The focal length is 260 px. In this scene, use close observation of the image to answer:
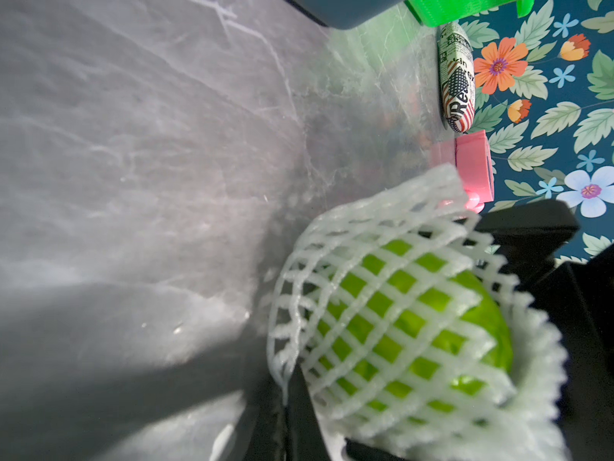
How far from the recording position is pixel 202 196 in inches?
3.16

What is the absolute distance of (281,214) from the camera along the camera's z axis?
10.8 centimetres

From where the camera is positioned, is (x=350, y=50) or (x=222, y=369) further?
(x=350, y=50)

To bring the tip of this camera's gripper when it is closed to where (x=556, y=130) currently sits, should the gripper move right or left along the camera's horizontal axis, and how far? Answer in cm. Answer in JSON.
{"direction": "right", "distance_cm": 48.0}

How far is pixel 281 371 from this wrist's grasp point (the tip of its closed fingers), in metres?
0.011

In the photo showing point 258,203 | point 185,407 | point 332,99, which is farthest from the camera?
point 332,99

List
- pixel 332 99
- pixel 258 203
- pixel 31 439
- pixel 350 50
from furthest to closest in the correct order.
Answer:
pixel 350 50 → pixel 332 99 → pixel 258 203 → pixel 31 439

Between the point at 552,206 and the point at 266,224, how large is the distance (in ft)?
0.391

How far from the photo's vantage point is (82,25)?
59mm

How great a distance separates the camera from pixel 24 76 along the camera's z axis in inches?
2.00

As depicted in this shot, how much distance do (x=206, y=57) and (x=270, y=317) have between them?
0.090m

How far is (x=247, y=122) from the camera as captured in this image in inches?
3.83

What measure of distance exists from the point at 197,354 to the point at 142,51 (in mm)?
83

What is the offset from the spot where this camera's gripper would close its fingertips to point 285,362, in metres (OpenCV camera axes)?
(-0.002, -0.008, -0.007)

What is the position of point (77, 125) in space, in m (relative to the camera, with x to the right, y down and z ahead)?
(-0.054, -0.023, 0.057)

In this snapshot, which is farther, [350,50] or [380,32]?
[380,32]

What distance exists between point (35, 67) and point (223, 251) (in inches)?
2.37

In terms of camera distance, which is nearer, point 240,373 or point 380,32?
point 240,373

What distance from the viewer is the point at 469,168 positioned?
1.467ft

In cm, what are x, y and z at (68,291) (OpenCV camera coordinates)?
(-5.3, 1.3, 5.3)

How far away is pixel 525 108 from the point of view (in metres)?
0.540

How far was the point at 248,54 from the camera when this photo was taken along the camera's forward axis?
3.97 inches

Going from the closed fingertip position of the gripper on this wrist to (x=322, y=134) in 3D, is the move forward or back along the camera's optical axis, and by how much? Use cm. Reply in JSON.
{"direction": "forward", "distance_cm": 4.3}

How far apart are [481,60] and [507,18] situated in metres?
0.066

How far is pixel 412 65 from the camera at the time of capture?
11.61 inches

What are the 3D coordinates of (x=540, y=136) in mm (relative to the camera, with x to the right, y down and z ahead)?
(458, -174, 540)

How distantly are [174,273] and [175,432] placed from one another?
41 millimetres
